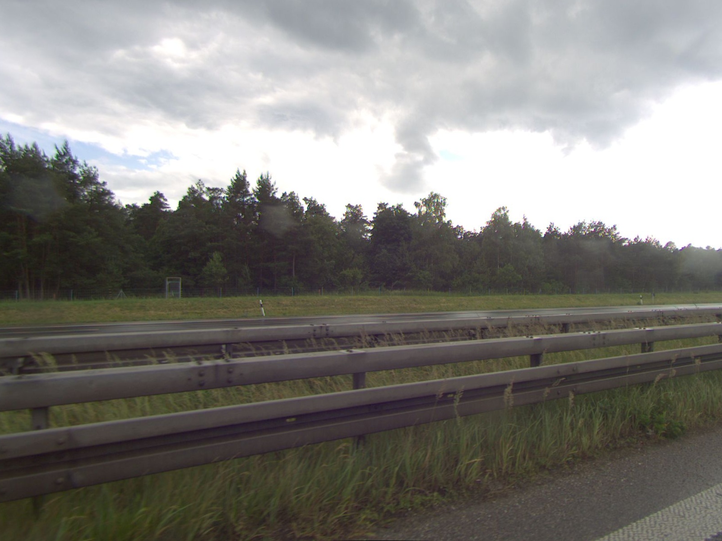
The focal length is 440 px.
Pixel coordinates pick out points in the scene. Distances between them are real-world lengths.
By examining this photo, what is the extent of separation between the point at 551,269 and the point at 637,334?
7508cm

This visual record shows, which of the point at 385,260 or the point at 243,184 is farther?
the point at 385,260

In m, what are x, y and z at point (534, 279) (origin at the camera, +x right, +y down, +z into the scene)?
(27.03, 1.34, 67.90)

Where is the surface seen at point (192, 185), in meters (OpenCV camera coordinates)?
(-19.07, -9.23, 51.49)

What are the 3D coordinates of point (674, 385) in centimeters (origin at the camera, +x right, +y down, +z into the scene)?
(370, 130, 506)

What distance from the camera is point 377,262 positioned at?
202ft

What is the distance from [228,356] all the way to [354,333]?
1636 millimetres

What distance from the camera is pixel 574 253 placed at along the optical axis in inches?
2832

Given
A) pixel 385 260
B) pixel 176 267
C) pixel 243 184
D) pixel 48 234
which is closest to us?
pixel 48 234

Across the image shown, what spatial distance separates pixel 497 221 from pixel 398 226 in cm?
1543

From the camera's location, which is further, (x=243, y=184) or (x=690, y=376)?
(x=243, y=184)

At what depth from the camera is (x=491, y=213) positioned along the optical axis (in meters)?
69.6

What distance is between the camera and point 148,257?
244ft

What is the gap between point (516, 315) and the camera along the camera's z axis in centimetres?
727

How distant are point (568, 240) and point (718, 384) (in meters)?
75.8

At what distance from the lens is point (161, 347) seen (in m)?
5.10

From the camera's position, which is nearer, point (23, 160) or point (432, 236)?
point (23, 160)

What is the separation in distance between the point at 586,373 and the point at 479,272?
198ft

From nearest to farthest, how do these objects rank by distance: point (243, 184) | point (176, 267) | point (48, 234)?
point (48, 234)
point (176, 267)
point (243, 184)

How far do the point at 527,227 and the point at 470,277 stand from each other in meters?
15.3

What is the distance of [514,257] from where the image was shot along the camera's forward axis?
6856cm

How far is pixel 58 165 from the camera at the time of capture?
4309 cm

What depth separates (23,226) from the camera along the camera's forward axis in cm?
3789
